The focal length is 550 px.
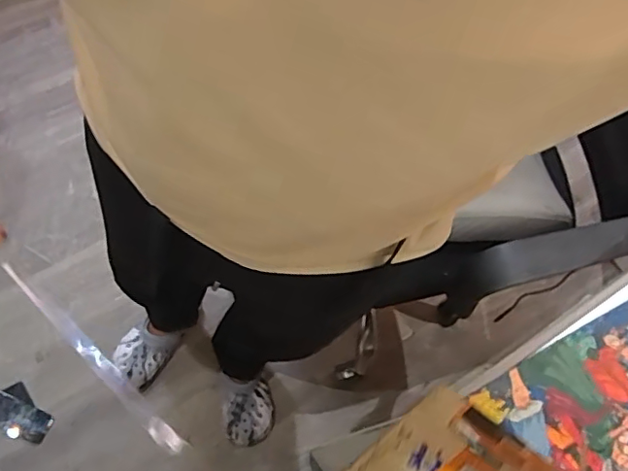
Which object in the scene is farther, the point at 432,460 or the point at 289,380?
the point at 289,380

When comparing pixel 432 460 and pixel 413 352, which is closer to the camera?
pixel 432 460

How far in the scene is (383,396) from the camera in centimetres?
127.4

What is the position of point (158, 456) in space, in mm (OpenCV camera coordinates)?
(-349, 498, 1133)

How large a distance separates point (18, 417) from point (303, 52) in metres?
1.175

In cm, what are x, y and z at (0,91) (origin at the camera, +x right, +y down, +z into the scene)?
(-81.9, -36.7, 137.9)

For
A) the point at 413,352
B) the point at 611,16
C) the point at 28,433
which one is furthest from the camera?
the point at 413,352

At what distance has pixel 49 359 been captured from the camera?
116.2 centimetres

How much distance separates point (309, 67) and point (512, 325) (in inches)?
51.43

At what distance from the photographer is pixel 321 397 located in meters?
1.206

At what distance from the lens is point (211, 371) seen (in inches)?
47.33

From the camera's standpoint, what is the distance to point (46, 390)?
112.6 cm

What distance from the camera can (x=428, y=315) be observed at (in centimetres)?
138.4

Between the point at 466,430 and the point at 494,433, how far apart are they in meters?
0.015

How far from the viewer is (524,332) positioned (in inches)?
54.26

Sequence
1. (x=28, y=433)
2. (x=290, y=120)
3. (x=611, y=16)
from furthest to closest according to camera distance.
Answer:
(x=28, y=433) → (x=290, y=120) → (x=611, y=16)

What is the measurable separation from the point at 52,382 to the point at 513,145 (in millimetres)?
1180

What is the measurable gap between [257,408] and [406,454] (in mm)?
935

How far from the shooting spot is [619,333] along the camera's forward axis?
0.574m

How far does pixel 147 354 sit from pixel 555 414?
84.8 centimetres

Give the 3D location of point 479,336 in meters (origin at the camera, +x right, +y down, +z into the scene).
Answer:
(0.397, 0.259, 1.392)

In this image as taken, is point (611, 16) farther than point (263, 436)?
No

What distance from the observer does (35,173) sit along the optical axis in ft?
4.229
